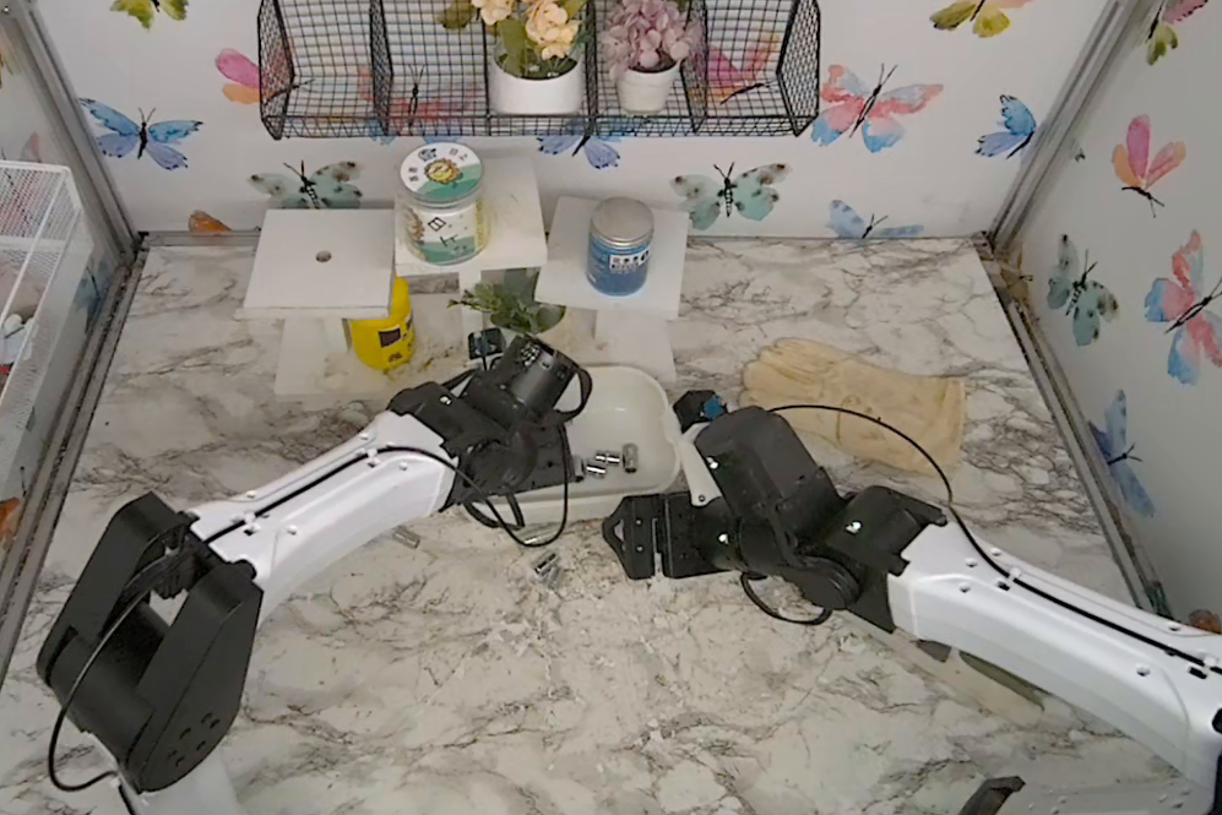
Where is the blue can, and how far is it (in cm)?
(618, 237), 90.6 cm
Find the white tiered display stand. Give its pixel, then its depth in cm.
(310, 273), 99.2 cm
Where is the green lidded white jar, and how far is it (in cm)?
(441, 183), 84.1 cm
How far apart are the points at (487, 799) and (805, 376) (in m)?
0.579
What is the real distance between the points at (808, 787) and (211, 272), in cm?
90.4
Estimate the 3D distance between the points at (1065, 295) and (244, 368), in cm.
101.0
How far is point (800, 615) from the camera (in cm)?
91.3
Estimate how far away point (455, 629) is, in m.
0.904
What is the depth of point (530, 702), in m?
0.861
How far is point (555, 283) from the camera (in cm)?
97.9
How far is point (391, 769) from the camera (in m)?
0.822
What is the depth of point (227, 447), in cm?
103.6
